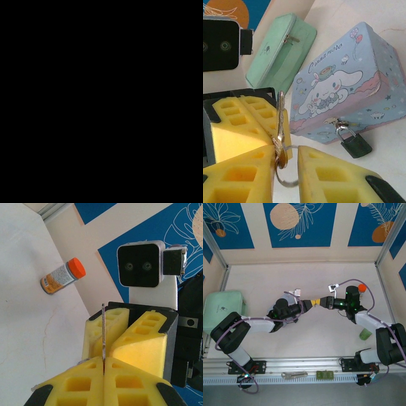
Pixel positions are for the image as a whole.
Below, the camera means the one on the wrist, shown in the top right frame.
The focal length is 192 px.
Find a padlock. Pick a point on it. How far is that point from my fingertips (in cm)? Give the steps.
Where the fingertips would meet: at (286, 154), depth ~ 9.4 cm
Padlock: at (354, 144), depth ~ 26.2 cm
Ahead = object depth - fingertip depth = 26.2 - 9.4 = 16.8 cm
Right of the fingertips ~ 9.8 cm
Down from the fingertips ~ 4.8 cm
Straight-line distance = sqrt(ahead**2 + right**2 + down**2) = sqrt(16.8**2 + 9.8**2 + 4.8**2) = 20.0 cm
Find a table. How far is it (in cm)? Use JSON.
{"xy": [401, 163], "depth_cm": 22.3}
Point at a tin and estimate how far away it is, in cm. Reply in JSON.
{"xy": [352, 81], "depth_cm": 24.2}
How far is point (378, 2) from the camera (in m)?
0.381
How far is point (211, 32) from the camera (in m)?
0.149
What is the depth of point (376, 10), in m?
0.376
